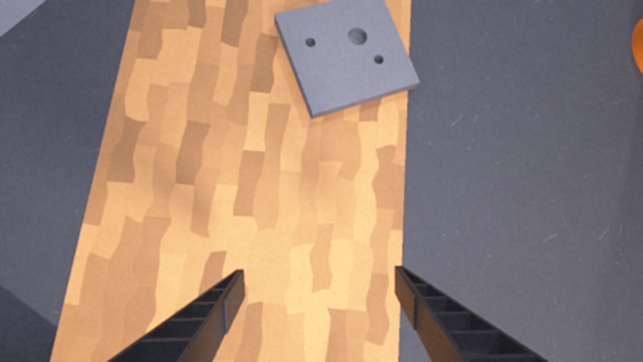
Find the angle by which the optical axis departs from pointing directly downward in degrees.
13
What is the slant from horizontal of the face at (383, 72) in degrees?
0
